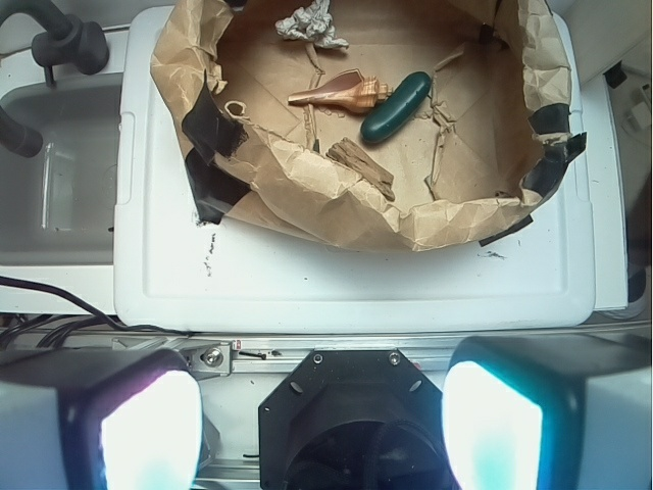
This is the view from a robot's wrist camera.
Prompt: which one is more distant the spot at (x=272, y=160) or the spot at (x=147, y=197)
Response: The spot at (x=147, y=197).

Prompt: which one is more distant the spot at (x=42, y=212) or the spot at (x=292, y=80)
Response: The spot at (x=42, y=212).

Prompt: From where this photo was taken, how far away is the spot at (x=266, y=243) (cm)?
Response: 29.5 cm.

